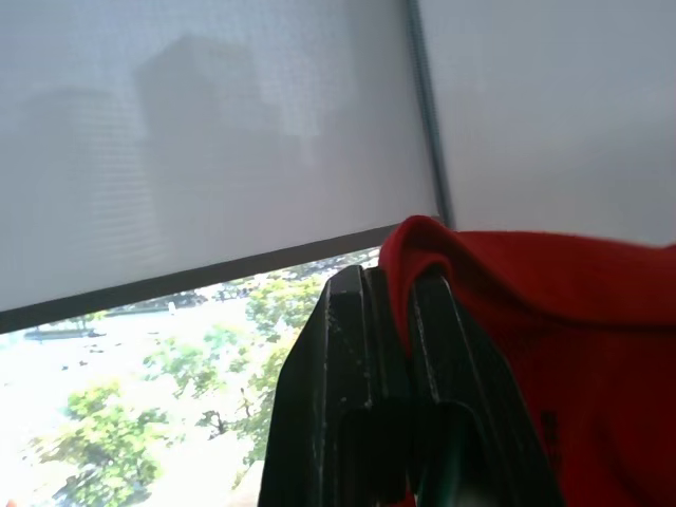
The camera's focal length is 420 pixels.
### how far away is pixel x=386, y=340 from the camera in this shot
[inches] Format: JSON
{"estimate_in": 2.7}

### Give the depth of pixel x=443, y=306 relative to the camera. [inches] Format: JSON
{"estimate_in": 2.8}

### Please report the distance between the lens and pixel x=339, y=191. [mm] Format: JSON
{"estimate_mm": 827}

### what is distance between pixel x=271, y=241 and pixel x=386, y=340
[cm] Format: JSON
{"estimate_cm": 72.3}

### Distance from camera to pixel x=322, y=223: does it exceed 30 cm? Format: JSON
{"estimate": true}

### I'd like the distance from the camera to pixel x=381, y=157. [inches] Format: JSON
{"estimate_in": 34.0}

